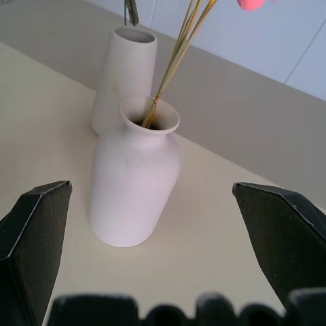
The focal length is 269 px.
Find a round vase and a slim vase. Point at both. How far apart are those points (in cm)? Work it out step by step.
Round vase: at (132, 179), depth: about 22.0 cm
Slim vase: at (124, 75), depth: about 32.3 cm
Difference across the image: about 11.9 cm
Depth difference = 32.3 - 22.0 = 10.3 cm
Distance = sqrt(difference across the image^2 + depth difference^2) = sqrt(11.9^2 + 10.3^2) = 15.7 cm
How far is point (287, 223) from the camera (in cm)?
7.1
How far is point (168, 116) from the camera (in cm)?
22.3
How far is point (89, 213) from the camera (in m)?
0.303
